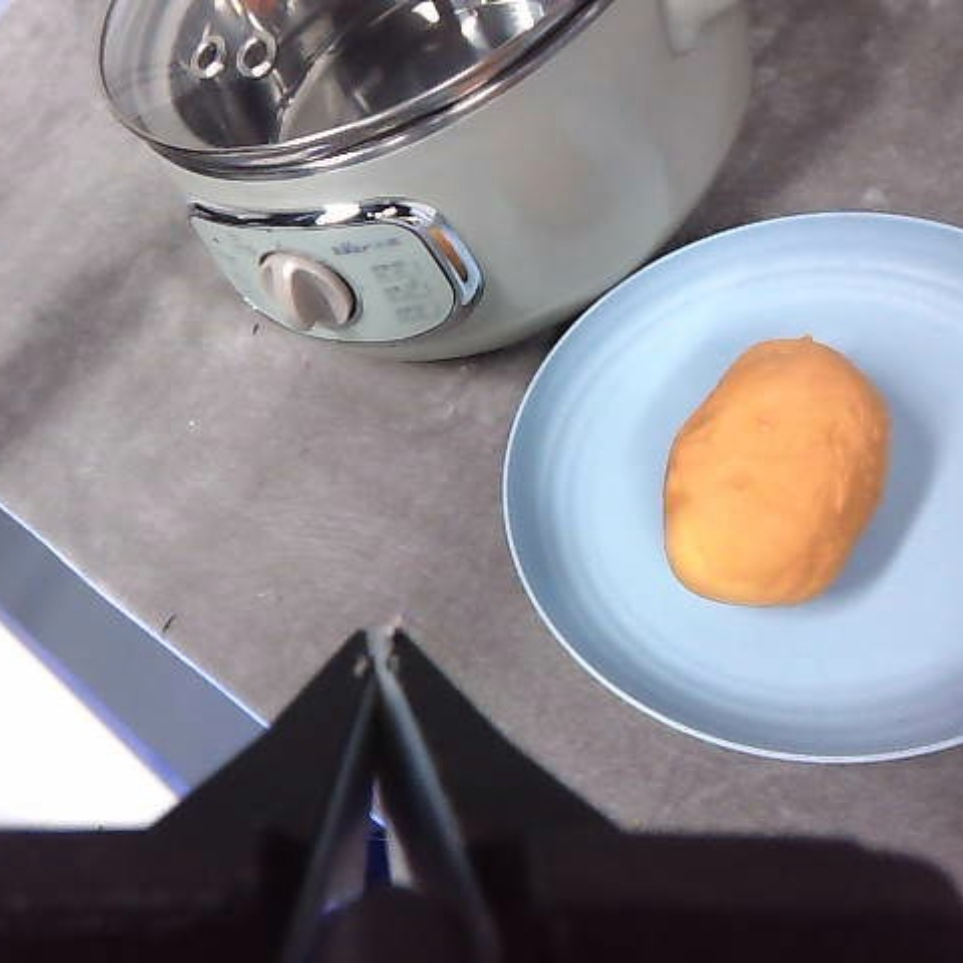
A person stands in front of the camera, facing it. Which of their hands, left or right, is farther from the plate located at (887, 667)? Right
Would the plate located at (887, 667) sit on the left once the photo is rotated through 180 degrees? Yes
